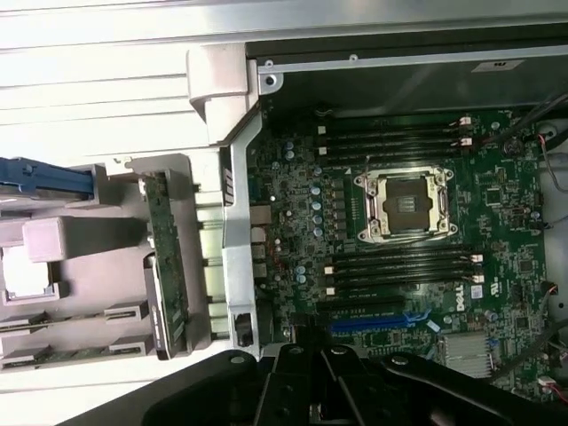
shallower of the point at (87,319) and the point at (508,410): the point at (508,410)
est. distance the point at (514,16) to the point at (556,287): 281 mm
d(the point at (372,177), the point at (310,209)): 71 mm
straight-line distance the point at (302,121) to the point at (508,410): 308 mm
